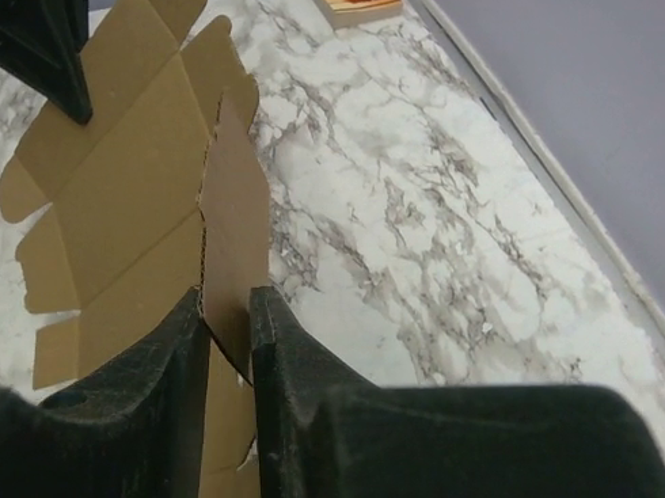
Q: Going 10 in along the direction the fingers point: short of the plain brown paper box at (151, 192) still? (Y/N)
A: N
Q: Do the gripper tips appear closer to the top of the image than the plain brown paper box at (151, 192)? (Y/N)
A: N
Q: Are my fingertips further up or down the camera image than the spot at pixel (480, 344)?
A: up
